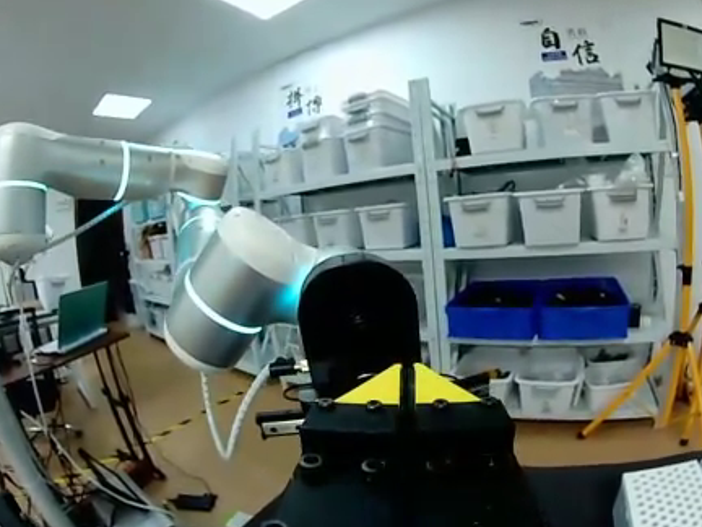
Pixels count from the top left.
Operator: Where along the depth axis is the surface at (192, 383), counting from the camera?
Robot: 2.51 m.
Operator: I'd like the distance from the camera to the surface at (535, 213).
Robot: 1.22 m.
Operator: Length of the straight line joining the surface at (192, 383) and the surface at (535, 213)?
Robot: 2.71 m.
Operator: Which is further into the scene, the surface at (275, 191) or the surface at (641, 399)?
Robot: The surface at (275, 191).
